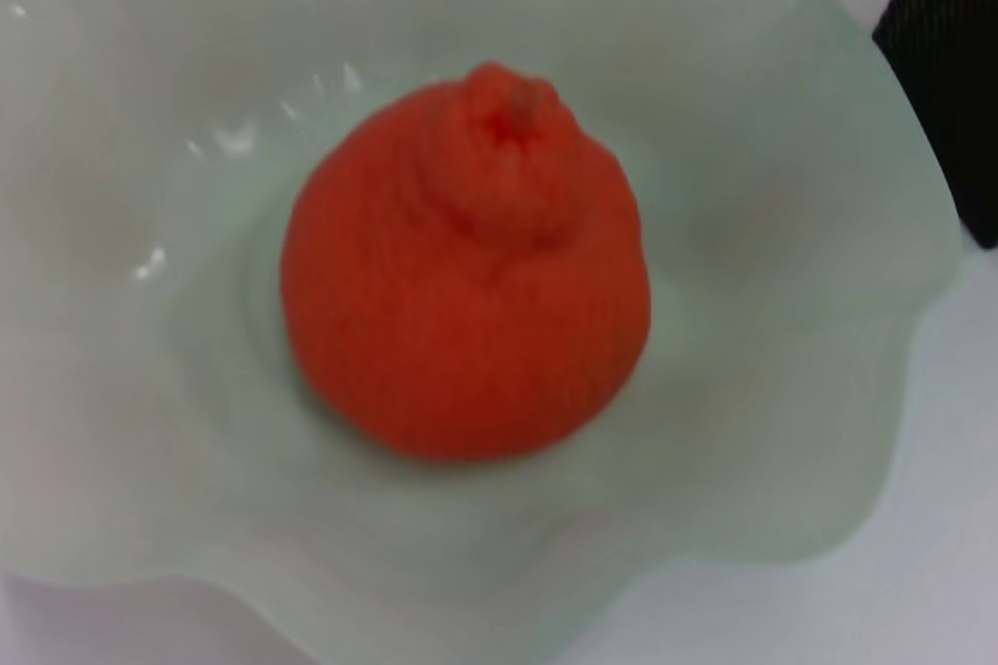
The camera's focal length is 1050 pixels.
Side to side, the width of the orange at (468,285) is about 8 centimetres.
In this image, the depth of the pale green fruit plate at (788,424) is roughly 23 centimetres.
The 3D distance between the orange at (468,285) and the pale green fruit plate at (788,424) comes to 8 centimetres.
